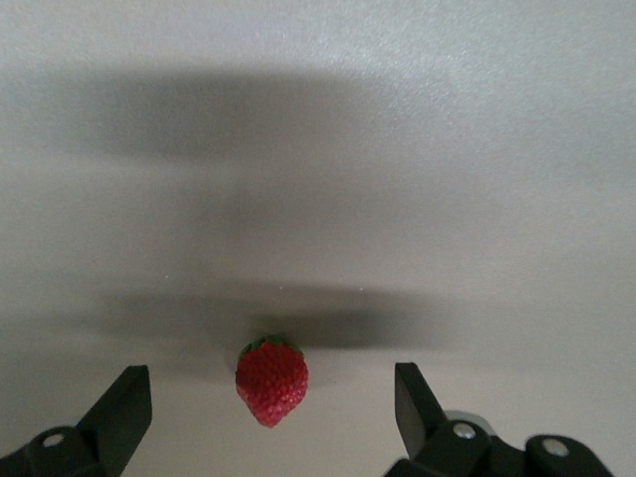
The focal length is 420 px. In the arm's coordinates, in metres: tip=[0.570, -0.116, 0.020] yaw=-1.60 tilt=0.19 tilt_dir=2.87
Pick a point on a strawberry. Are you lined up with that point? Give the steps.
Strawberry: at (272, 369)
Spot straight below the gripper: (276, 352)
Gap right in the picture: about -0.002 m
Gap up in the picture: about -0.005 m
Picture right, in the arm's axes = (cos(yaw), sin(yaw)) = (cos(-1.60), sin(-1.60)) = (-0.029, -1.000)
Picture up, in the arm's axes = (-sin(yaw), cos(yaw)) = (1.000, -0.029)
Move = gap right * picture right + gap up * picture up = -0.002 * (-0.029, -1.000) + (-0.005) * (1.000, -0.029) = (-0.005, 0.002) m
Goal = tip + move = (0.570, -0.116) + (-0.005, 0.002) = (0.565, -0.114) m
Distance to move = sqrt((-0.005)^2 + 0.002^2) = 0.005 m
Lined up (within 0.02 m)? 0.005 < 0.02, so yes
